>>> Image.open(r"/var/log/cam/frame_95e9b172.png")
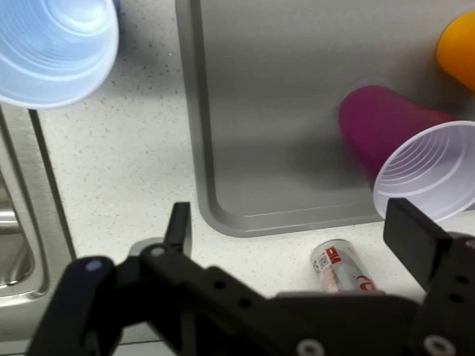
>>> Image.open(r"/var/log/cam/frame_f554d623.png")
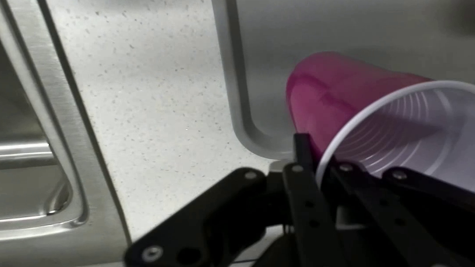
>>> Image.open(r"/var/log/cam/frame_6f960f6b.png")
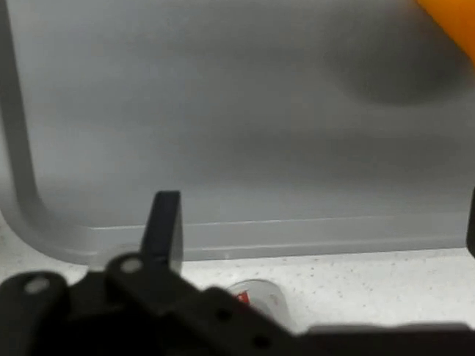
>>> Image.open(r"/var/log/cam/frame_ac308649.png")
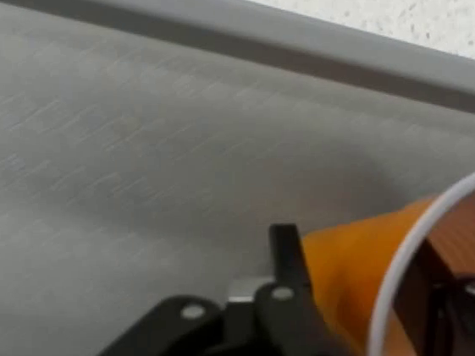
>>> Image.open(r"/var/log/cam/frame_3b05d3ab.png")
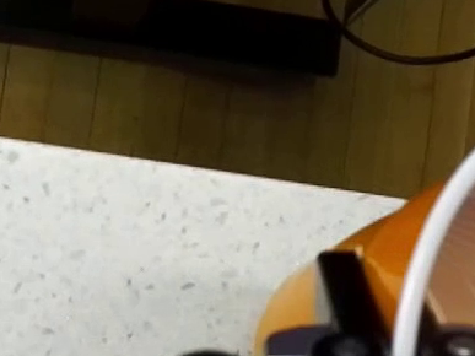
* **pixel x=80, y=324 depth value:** 29.6 centimeters
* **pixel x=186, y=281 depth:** 30.7 centimeters
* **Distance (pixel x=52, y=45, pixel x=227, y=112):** 23.7 centimeters
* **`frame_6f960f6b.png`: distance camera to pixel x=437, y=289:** 43.9 centimeters
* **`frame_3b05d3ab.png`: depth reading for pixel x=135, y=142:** 115.0 centimeters
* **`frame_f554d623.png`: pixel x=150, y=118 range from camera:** 34.3 centimeters
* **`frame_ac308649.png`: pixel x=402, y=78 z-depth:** 23.7 centimeters
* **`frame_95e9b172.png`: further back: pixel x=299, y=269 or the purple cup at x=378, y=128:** Pixel x=299, y=269
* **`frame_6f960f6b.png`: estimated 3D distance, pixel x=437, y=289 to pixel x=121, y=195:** 26.3 centimeters
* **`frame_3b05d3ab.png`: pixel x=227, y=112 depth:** 116.5 centimeters
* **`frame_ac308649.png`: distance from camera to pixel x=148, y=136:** 23.3 centimeters
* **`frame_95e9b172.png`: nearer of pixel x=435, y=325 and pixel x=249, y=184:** Pixel x=435, y=325
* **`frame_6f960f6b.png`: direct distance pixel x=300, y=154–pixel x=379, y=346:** 26.3 centimeters
